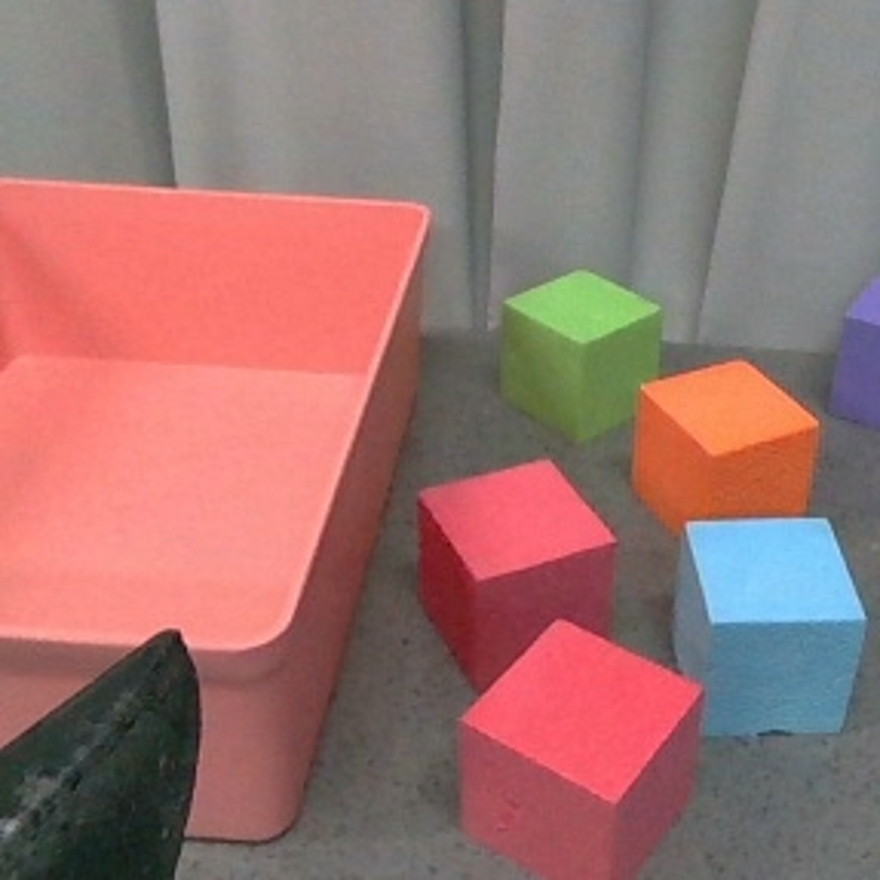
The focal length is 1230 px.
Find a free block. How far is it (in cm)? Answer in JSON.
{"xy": [577, 746], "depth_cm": 38.9}
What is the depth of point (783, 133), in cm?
64.5
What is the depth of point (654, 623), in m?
0.526
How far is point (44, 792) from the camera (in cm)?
7.7
